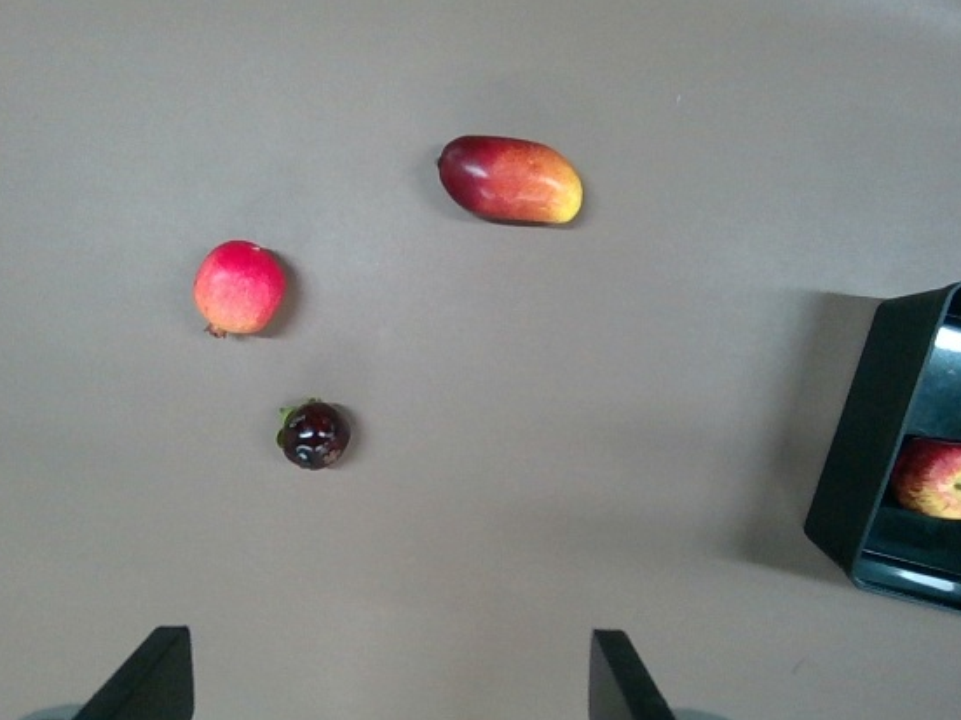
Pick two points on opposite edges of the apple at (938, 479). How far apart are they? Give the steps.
Actual size ≈ 6.2 cm
Opposite edges: (935, 516), (943, 442)
Size in the image = √((943 − 935)² + (516 − 442)²) = 74 px
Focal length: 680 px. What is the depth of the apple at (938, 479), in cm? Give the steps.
Depth = focal length × actual size / size in the image = 680 × 6.2 / 74 = 57.0 cm
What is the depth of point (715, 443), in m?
0.61
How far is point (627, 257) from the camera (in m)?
0.60
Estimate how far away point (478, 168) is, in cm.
54.4
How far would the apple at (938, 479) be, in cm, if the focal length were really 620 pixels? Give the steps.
Depth = focal length × actual size / size in the image = 620 × 6.2 / 74 = 51.9 cm
